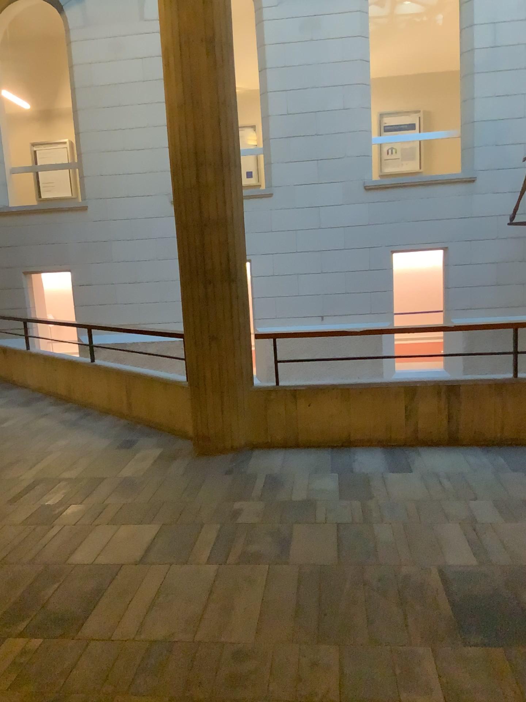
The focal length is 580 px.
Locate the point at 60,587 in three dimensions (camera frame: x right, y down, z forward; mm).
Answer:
(-974, 1175, 2812)

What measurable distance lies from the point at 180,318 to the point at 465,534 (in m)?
2.57

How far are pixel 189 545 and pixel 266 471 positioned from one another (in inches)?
45.2

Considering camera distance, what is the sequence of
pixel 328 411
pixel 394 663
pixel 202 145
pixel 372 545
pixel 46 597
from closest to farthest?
pixel 394 663 → pixel 46 597 → pixel 372 545 → pixel 202 145 → pixel 328 411

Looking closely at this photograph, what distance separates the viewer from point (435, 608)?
2.47m

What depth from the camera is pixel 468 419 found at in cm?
453

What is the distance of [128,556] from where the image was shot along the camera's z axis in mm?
3070

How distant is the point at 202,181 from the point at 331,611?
10.1ft

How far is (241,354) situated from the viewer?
460cm

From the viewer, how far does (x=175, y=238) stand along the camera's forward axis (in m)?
4.44

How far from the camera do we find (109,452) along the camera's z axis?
4773 millimetres

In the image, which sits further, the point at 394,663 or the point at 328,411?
the point at 328,411

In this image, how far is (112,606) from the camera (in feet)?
8.61

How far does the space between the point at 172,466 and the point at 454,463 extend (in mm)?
2069

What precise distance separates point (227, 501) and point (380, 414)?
5.06 feet

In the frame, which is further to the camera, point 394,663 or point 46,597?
point 46,597

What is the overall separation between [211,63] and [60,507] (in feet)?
10.8

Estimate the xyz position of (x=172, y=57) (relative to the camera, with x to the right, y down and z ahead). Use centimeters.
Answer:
(-65, -206, 421)

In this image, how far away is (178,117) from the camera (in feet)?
14.0

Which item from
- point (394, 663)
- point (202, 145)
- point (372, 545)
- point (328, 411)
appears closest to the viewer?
point (394, 663)

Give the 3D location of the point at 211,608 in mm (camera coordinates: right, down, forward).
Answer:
(-224, 1168, 2564)

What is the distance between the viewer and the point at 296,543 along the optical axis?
310cm
